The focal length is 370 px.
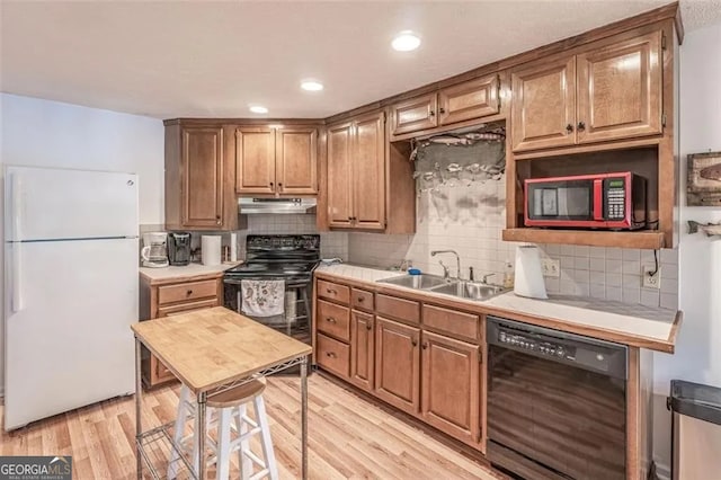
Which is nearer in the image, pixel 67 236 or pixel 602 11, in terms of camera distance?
pixel 602 11

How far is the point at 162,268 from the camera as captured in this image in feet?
10.5

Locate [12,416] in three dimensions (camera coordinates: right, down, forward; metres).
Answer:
(-2.18, 1.11, 2.33)

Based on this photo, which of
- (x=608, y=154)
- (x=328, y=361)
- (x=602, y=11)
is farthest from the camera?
(x=328, y=361)

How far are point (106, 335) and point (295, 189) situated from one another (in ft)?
6.02

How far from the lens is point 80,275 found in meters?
2.54

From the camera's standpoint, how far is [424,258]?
10.2 ft

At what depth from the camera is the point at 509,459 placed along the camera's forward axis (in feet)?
6.32

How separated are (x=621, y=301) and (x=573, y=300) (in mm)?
232

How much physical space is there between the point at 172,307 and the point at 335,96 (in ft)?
6.73

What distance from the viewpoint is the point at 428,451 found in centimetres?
221

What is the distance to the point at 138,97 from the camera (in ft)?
9.09

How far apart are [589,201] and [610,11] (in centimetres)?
82

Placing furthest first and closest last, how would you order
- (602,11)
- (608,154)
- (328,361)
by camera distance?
(328,361), (608,154), (602,11)

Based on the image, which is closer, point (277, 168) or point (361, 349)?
point (361, 349)

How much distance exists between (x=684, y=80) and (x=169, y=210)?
3.78m

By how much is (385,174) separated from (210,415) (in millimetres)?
1990

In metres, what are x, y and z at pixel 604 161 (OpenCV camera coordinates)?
(1.33, -0.43, 2.02)

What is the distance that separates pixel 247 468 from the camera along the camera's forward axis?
1.73 meters

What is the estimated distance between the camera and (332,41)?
187cm

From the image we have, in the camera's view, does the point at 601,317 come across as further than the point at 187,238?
No

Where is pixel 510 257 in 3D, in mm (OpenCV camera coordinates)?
(1032, 120, 2545)

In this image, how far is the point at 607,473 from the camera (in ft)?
5.27
